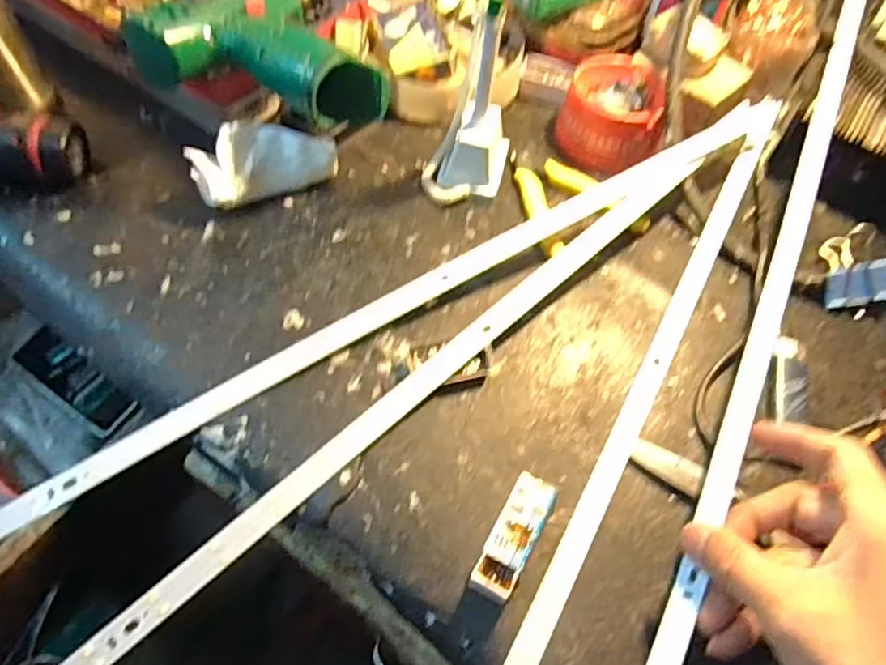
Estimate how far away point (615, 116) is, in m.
0.463
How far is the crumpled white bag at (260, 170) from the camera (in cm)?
42.0
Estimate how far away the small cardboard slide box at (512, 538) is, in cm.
31.3
